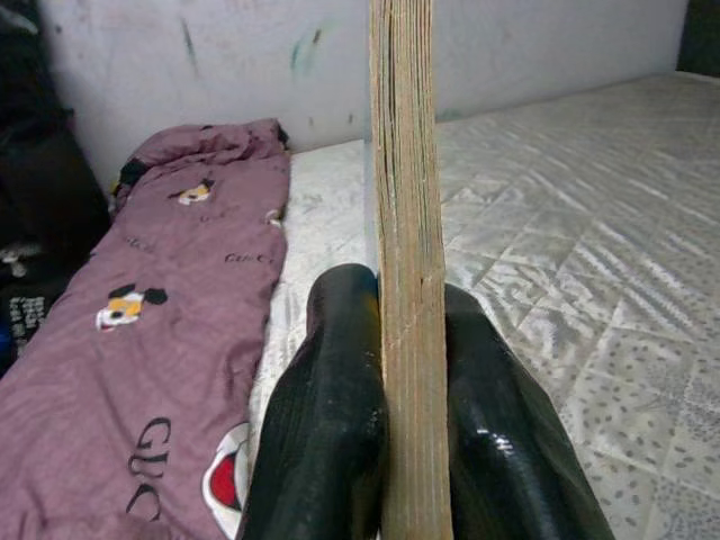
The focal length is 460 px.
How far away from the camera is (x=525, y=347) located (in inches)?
22.63

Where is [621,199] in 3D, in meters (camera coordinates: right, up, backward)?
(0.477, 0.129, -0.838)

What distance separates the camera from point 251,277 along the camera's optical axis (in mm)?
795

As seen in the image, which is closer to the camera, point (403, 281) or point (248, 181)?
point (403, 281)

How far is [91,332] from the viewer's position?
75.7 cm

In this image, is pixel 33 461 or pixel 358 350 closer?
pixel 358 350

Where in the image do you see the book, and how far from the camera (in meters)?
(408,191), 0.071 meters

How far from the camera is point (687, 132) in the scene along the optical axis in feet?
3.43

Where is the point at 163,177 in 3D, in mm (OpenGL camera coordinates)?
(-558, 261, -1289)

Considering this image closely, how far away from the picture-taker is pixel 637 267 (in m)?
0.67

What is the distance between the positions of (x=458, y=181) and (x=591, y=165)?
0.28 m

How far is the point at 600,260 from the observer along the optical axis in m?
0.70

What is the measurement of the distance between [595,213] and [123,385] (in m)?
0.81

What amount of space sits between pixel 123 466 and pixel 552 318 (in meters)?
0.55

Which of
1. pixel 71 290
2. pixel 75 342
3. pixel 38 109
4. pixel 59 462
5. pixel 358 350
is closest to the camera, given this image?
pixel 358 350

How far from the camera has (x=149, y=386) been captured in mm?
604

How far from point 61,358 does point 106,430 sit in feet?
0.76

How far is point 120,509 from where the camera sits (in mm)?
454
